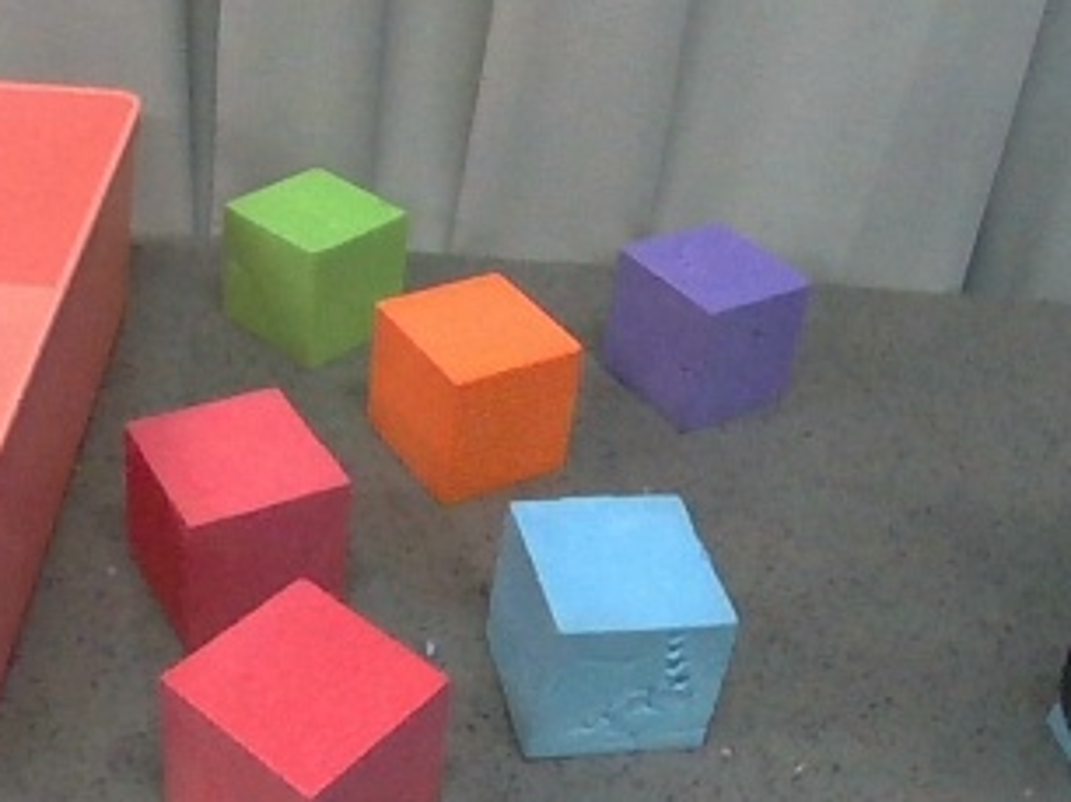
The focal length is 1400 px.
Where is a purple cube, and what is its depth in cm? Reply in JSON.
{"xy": [705, 323], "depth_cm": 58.0}
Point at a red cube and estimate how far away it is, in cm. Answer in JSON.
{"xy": [299, 719], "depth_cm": 38.3}
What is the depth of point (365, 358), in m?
0.640
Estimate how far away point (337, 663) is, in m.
0.401
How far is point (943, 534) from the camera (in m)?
0.560
